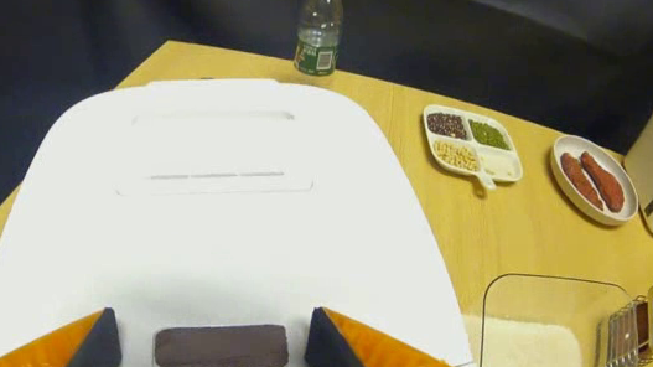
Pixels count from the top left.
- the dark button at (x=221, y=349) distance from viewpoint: 15.2 centimeters
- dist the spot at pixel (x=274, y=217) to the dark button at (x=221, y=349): 8.4 centimeters
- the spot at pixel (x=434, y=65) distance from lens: 68.8 centimeters
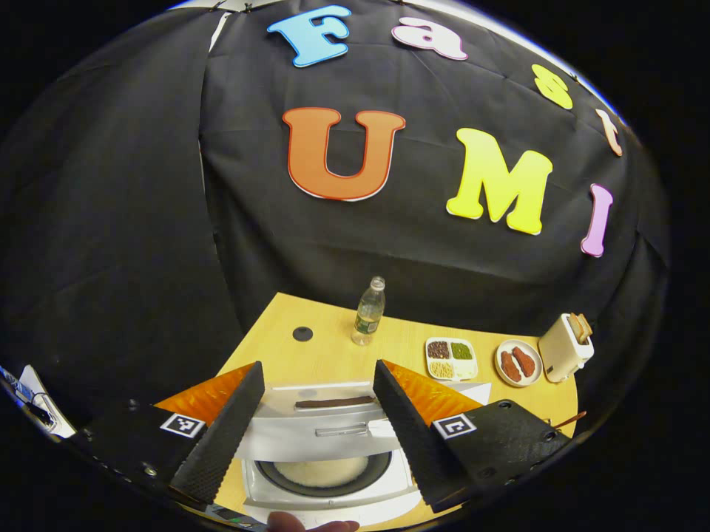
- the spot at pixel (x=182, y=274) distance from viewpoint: 55.3 centimeters
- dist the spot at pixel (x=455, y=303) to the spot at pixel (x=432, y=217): 32.9 centimeters
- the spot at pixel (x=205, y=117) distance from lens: 43.7 centimeters
